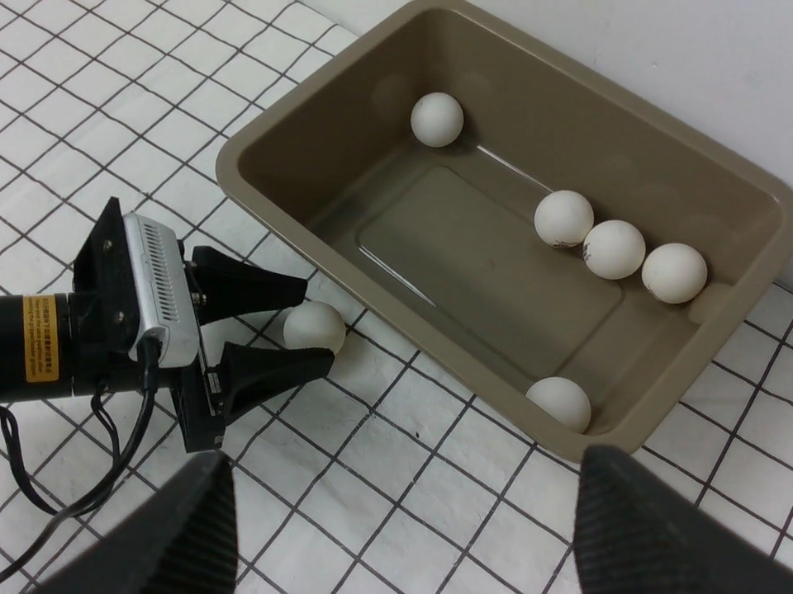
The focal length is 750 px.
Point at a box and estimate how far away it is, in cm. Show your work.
Pixel: (268, 145)
Opposite edges: (338, 55), (713, 356)
Span in the image = √((713 − 338)² + (356 − 55)²) = 481 px
True span ≈ 30.6 cm
Depth = focal length × true span ÷ span in the image = 750 × 30.6 ÷ 481 = 47.7 cm
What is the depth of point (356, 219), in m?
0.553
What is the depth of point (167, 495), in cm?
9.9
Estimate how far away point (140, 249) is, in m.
0.368
